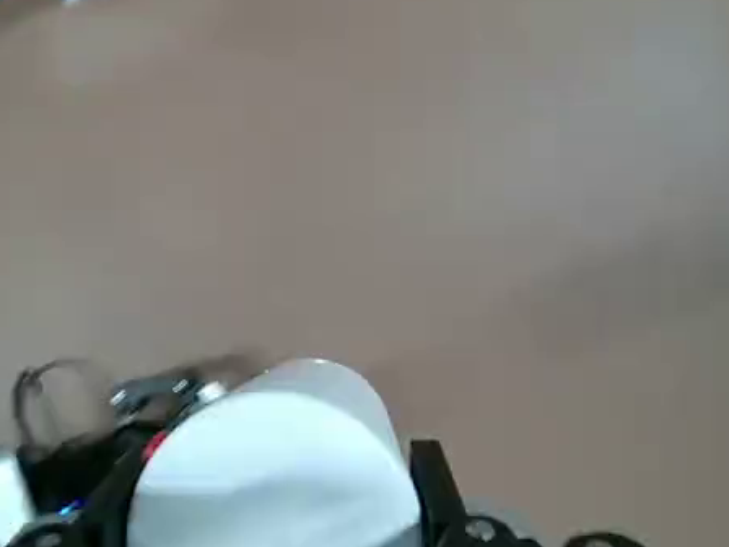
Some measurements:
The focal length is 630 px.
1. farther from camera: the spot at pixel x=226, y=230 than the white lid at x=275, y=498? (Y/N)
Y
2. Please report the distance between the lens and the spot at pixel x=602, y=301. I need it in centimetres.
50.6 cm
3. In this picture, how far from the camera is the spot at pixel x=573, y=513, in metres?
0.507 m
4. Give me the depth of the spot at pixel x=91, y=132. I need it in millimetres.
521 mm
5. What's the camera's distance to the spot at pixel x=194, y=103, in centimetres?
51.8 cm
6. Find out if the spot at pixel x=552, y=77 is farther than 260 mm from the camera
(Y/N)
Y
